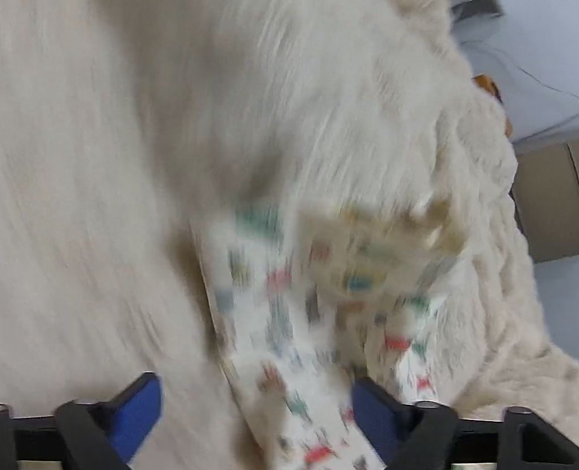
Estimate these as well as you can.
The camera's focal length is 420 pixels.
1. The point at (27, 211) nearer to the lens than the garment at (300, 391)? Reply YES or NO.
YES
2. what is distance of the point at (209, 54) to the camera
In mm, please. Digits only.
194
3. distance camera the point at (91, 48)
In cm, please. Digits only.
17.5
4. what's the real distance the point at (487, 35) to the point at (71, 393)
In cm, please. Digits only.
181.9
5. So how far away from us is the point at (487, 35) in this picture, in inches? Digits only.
57.3
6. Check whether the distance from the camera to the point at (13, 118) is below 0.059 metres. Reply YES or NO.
NO
